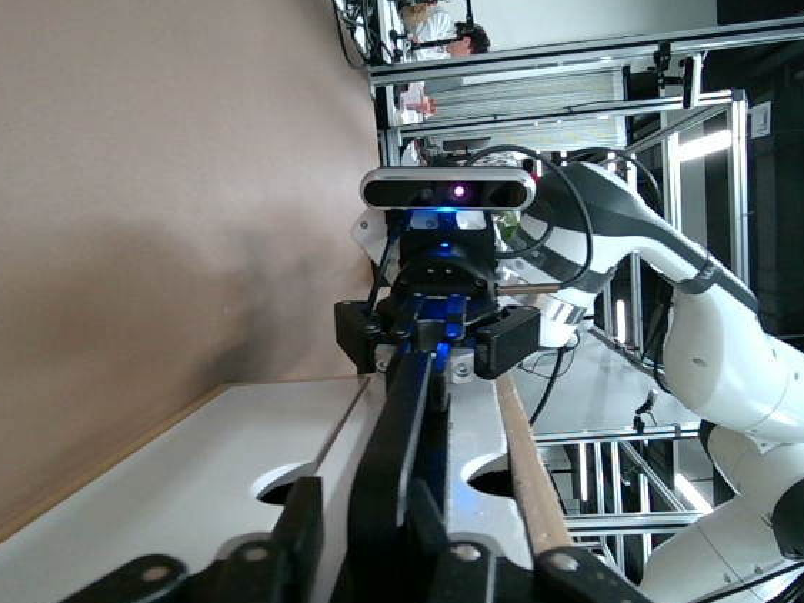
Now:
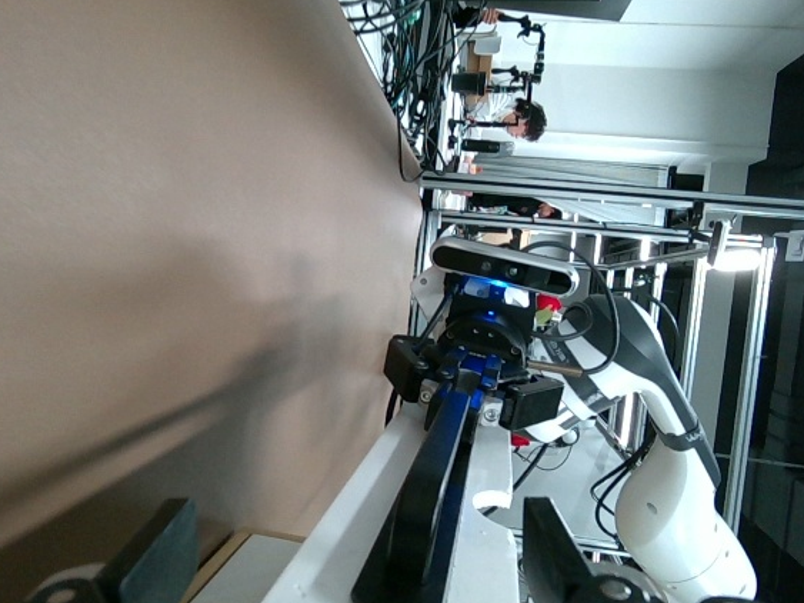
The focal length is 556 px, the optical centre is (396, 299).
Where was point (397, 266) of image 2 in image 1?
[361, 163]
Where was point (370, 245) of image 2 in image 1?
[324, 118]
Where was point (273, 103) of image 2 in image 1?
out of view
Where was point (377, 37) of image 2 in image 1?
out of view
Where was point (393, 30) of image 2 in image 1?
out of view
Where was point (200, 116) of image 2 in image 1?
out of view
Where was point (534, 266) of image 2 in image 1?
moved
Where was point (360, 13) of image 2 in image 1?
out of view
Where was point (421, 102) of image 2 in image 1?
out of view
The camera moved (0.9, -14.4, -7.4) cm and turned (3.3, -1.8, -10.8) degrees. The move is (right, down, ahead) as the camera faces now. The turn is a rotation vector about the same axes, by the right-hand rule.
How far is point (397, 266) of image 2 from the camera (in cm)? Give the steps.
Match in image 1: (361, 163)
Lens distortion: small
With the camera's turn undone = (361, 163) rotated by (-3.3, 1.8, 10.8) degrees = (401, 194)
Shift in y = 194 - 266 = -72 px
Pixels from centre = 194 - 299 = -105 px
Depth = (focal length * move down - pixels from centre * move ahead) / shift = (556 * (-14.4) - (-105) * (-7.4)) / (-72) = (-8006.4 - 777) / (-72) = -8783.4 / (-72) = 122.0 cm
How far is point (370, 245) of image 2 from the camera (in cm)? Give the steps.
Match in image 1: (324, 118)
Lens distortion: small
With the camera's turn undone = (324, 118) rotated by (-3.3, 1.8, 10.8) degrees = (374, 145)
Shift in y = 145 - 245 = -100 px
Pixels from centre = 145 - 299 = -154 px
Depth = (focal length * move down - pixels from centre * move ahead) / shift = (556 * (-14.4) - (-154) * (-7.4)) / (-100) = (-8006.4 - 1139.6) / (-100) = -9146 / (-100) = 91.5 cm
